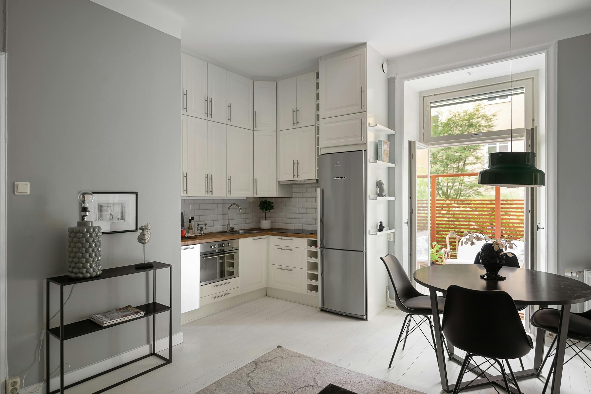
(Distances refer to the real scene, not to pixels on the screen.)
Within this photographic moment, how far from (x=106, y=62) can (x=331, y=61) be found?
7.88 feet

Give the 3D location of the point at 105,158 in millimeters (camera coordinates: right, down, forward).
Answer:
(-1477, -299, 2672)

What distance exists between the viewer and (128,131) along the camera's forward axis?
2830 mm

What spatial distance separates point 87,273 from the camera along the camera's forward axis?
7.63 feet

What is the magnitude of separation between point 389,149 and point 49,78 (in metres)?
3.40

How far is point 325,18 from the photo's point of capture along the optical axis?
3.26m

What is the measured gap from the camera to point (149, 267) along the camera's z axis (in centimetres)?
271

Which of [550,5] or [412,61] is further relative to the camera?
[412,61]

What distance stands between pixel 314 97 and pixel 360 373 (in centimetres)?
323

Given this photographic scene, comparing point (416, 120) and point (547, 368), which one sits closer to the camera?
point (547, 368)

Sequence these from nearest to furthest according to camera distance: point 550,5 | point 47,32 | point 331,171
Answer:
point 47,32 < point 550,5 < point 331,171

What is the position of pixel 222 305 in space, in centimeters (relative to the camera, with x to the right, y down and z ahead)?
(-88, 130, 412)

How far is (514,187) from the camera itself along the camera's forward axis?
259 centimetres

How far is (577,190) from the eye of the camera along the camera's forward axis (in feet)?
10.3

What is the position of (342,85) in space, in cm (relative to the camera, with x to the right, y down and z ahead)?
(54, -129, 398)

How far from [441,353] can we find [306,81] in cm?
347

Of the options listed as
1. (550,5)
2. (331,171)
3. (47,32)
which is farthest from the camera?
(331,171)

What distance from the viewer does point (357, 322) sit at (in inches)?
147

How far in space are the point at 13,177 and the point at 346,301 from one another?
3.20m

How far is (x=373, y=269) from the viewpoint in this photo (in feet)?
12.9

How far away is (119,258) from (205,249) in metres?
1.18

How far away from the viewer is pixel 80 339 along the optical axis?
2.51 metres

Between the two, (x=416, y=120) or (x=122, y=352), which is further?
(x=416, y=120)
